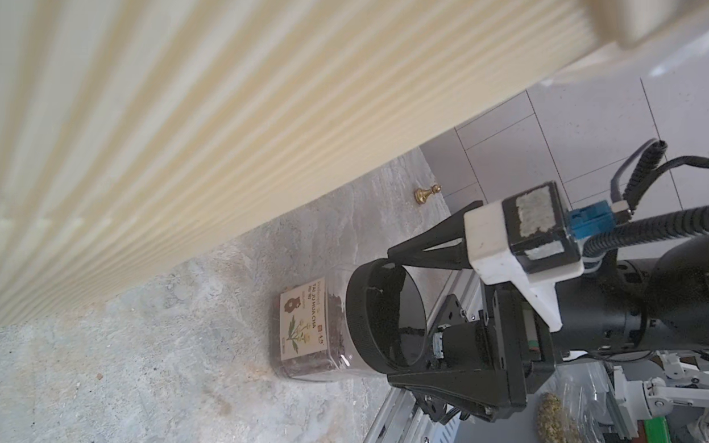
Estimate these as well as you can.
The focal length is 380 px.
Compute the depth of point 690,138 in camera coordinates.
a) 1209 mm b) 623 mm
b) 623 mm

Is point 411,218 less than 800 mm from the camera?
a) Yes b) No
a) Yes

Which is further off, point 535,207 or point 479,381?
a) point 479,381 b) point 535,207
a) point 479,381

